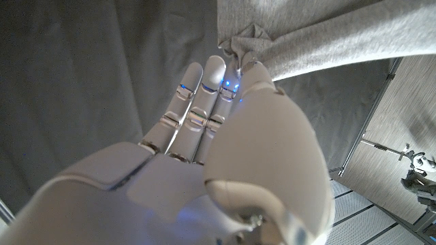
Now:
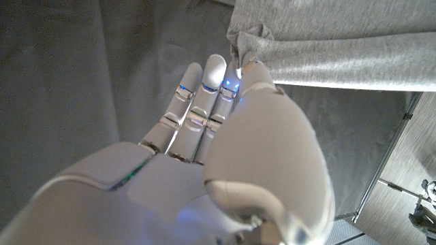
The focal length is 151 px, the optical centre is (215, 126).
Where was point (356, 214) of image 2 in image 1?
[342, 168]
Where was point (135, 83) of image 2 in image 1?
[145, 52]
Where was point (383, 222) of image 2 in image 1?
[369, 178]
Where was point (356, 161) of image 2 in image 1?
[342, 120]
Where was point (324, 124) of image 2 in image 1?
[313, 86]
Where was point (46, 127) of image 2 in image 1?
[76, 94]
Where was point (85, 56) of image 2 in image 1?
[102, 28]
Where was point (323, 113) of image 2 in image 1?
[312, 76]
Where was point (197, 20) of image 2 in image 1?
out of view
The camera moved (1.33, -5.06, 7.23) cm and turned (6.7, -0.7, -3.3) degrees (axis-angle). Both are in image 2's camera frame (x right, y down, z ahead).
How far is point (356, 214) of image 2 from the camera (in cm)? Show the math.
Same point in image 1: (342, 168)
Lens distortion: small, but non-square pixels can throw off triangulation
Estimated depth ≈ 88.7 cm
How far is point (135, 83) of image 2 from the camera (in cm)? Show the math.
Same point in image 1: (145, 52)
Lens distortion: small, but non-square pixels can throw off triangulation
Estimated depth ≈ 33.8 cm
